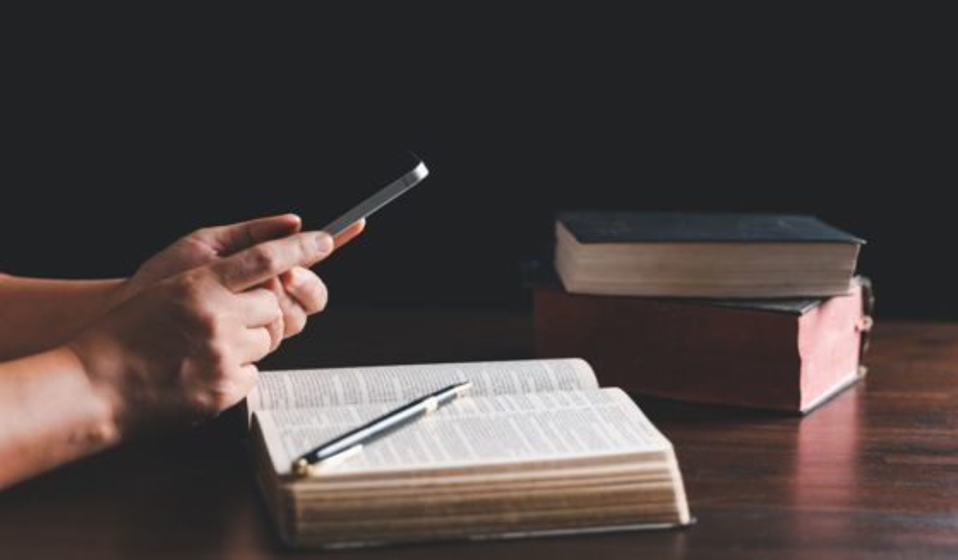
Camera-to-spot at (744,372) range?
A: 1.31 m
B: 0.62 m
A
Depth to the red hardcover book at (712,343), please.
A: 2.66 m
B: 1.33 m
B
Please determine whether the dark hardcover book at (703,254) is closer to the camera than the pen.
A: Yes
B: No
B
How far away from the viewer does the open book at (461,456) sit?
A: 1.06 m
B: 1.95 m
A
